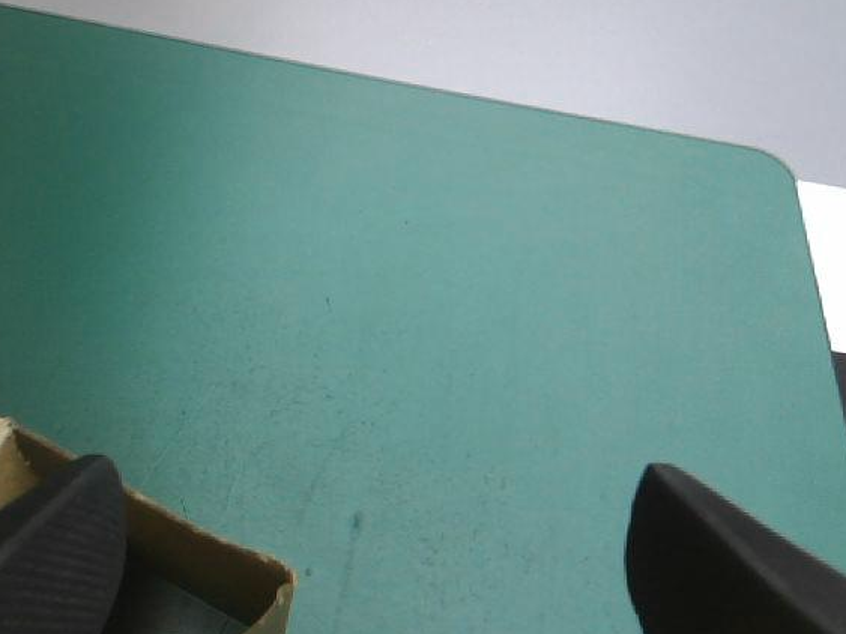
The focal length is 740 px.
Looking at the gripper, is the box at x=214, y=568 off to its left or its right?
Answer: Left.
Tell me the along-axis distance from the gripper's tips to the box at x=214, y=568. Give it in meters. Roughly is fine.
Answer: ~0.17 meters.
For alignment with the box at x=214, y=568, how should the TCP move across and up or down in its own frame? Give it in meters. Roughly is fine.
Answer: 0.07 meters left, then 0.15 meters down.
